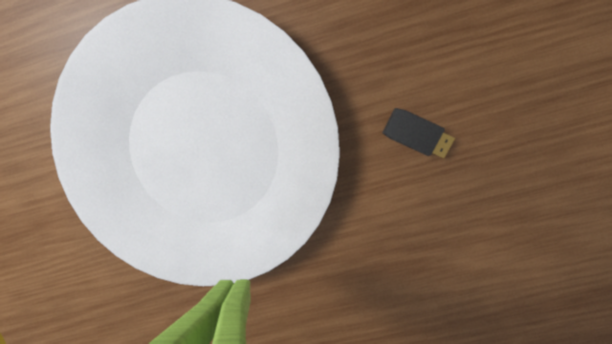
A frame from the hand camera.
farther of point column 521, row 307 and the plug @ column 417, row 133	point column 521, row 307
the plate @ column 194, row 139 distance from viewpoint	18.5 cm
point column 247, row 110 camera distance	18.0 cm
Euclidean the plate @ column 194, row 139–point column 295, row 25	9.7 cm
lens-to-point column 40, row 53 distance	18.3 cm
